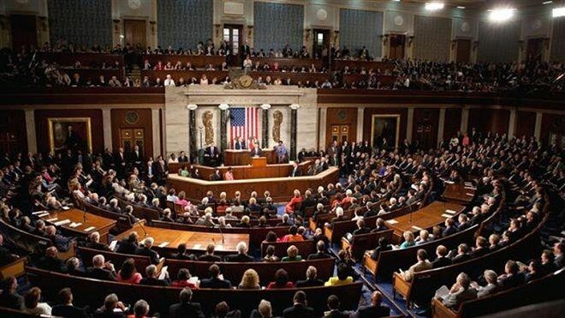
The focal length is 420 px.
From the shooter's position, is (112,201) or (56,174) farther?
(56,174)

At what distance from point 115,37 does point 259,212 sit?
15021 mm

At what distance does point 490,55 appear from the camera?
2838cm

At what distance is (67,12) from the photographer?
68.3ft

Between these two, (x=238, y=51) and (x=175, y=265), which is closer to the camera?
(x=175, y=265)

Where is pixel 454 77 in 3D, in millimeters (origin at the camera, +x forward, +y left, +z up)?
(24562, -10053, 4740)

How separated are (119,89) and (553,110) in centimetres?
1944

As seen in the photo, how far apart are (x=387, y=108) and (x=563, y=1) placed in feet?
38.4

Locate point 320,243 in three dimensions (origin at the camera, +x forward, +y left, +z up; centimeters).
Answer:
(748, -68, -150)

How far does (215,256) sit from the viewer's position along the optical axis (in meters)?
7.39

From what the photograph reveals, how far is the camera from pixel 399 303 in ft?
24.7

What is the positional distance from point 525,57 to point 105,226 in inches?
1058

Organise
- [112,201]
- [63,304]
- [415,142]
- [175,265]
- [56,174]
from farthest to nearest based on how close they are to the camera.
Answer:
[415,142] > [56,174] > [112,201] > [175,265] > [63,304]

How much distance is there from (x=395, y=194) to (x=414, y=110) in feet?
35.2

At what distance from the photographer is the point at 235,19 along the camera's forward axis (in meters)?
23.4

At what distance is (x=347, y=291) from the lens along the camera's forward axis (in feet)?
21.1

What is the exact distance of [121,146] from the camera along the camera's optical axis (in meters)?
18.1

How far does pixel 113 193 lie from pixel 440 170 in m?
11.5

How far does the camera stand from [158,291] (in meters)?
5.91

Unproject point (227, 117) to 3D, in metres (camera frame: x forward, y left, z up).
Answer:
(18.56, 2.43, 1.85)

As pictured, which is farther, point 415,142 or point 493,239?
point 415,142

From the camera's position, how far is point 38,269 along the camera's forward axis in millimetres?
6305

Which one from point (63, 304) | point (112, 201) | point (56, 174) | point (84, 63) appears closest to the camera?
point (63, 304)
